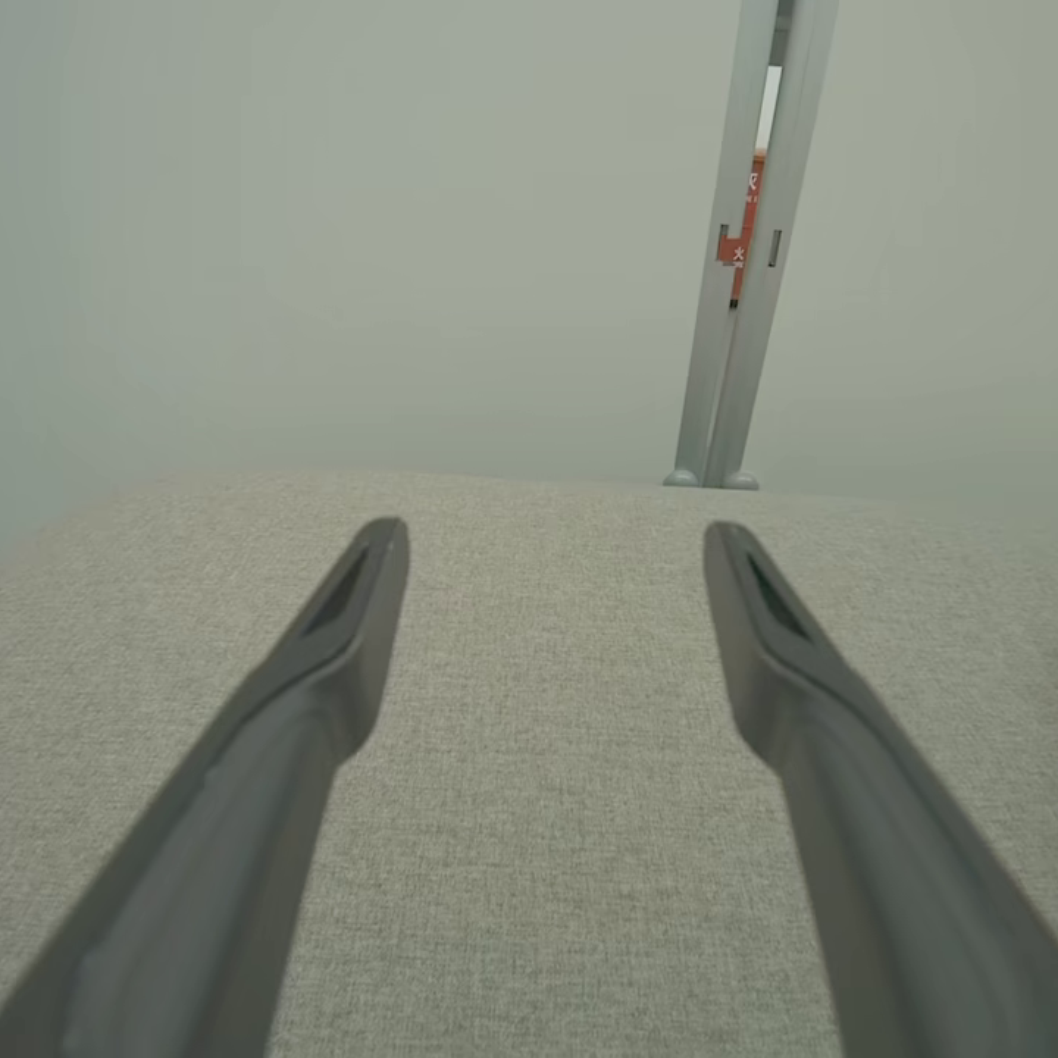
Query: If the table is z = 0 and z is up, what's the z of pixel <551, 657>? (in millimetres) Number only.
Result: 0
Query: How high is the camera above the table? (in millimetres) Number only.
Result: 214
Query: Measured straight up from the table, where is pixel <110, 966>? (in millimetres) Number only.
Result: 158
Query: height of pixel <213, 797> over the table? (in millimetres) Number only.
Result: 159
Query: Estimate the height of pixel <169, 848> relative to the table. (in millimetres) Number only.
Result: 159
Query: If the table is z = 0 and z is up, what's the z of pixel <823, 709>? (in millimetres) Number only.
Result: 160
